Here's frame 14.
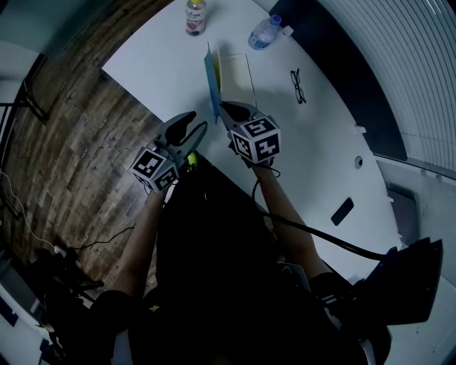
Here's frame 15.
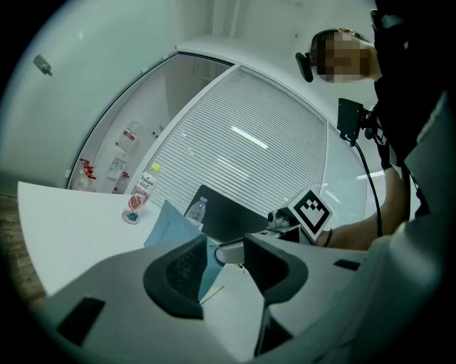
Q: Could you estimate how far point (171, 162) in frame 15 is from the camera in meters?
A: Roughly 0.643 metres.
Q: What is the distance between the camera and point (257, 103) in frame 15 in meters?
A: Roughly 0.807 metres.
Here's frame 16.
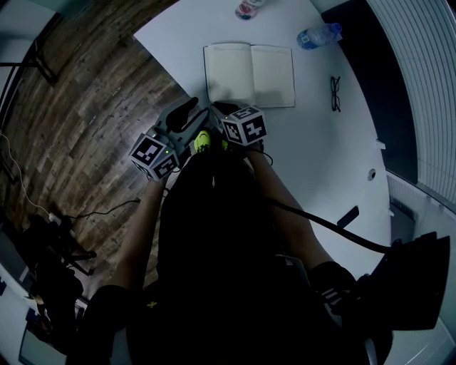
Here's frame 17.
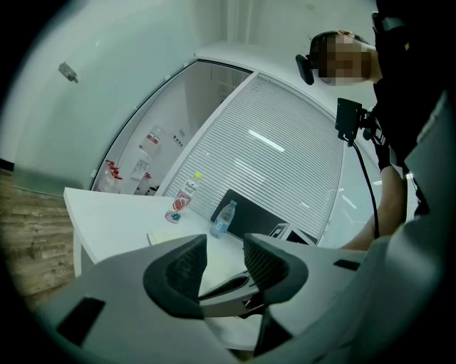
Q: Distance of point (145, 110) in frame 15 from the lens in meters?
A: Roughly 1.330 metres.
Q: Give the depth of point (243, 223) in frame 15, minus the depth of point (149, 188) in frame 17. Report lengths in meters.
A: -1.310 metres.
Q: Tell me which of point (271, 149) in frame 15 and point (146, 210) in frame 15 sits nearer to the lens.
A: Point (146, 210) in frame 15.
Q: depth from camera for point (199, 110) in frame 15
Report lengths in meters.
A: Roughly 0.726 metres.
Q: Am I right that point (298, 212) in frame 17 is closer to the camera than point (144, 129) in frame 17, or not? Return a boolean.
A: True
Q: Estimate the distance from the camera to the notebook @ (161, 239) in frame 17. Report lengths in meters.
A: Roughly 0.242 metres.
